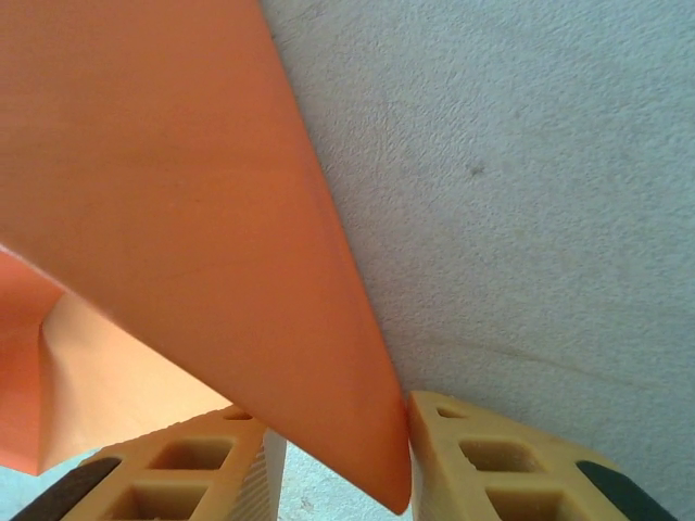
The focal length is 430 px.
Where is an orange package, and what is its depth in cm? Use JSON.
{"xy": [165, 190], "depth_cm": 7.0}
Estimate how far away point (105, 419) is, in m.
0.162
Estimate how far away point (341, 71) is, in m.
0.086
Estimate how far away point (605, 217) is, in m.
0.070
